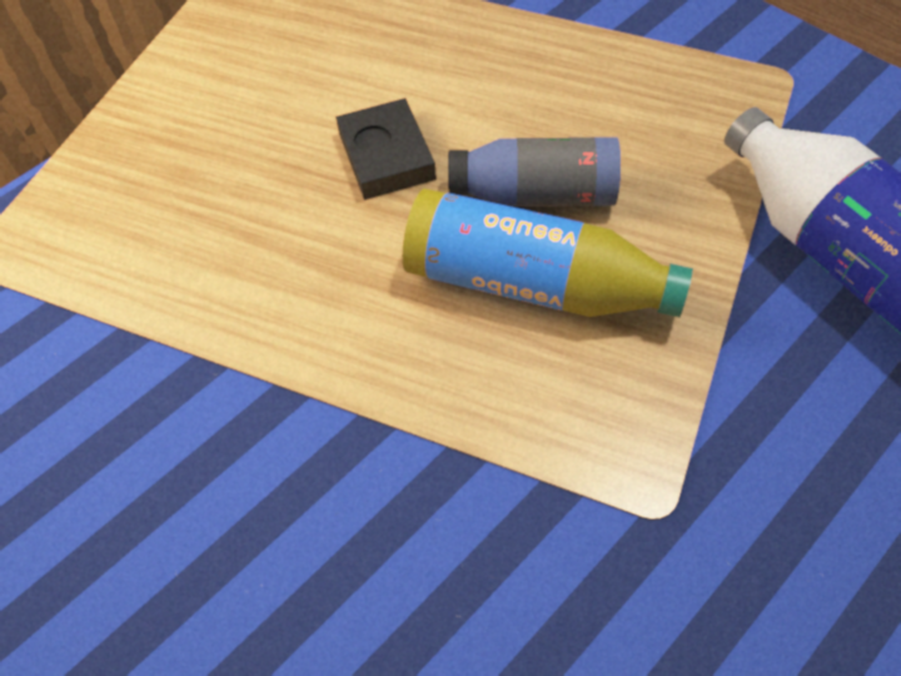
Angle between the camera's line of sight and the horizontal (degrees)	58
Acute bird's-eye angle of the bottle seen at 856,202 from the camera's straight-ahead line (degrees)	31
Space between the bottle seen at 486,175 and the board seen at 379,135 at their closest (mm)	10
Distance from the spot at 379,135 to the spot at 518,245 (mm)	161
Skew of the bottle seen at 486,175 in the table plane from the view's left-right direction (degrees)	1
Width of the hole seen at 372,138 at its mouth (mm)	26
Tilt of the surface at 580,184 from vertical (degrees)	26
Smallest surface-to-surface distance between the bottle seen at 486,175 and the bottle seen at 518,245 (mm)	15
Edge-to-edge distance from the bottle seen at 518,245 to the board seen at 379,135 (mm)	39
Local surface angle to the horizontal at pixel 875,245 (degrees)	52
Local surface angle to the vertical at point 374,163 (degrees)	90
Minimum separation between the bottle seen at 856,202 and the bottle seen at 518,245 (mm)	69
